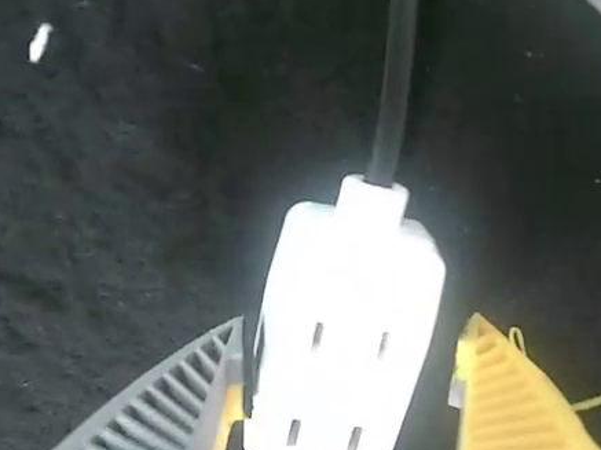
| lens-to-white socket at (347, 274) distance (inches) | 4.3 |
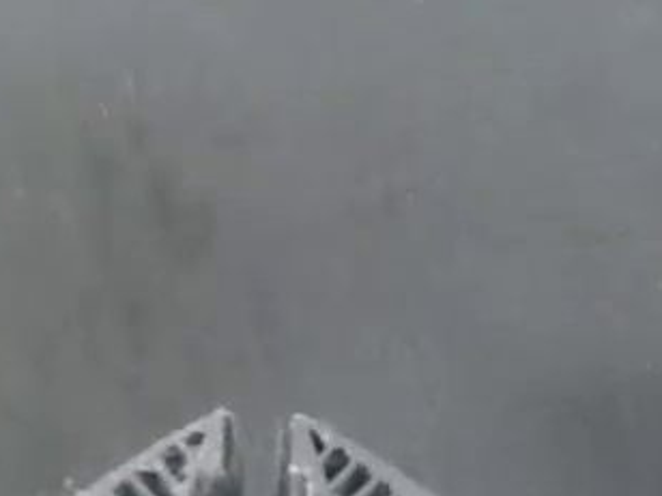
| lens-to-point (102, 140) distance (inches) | 11.5 |
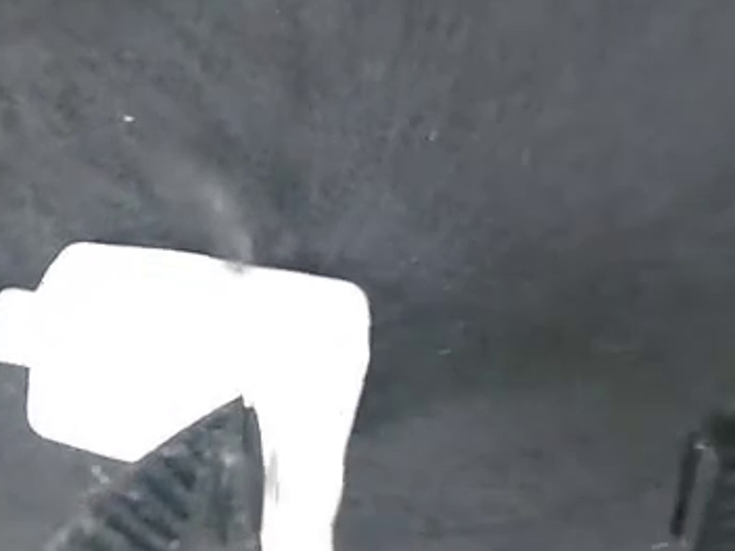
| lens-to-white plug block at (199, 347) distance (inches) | 5.5 |
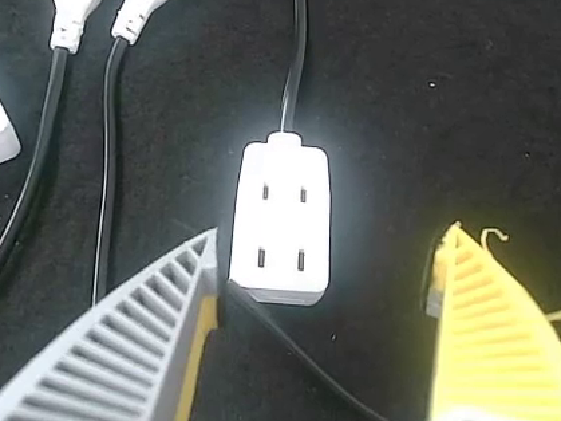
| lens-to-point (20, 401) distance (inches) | 3.4 |
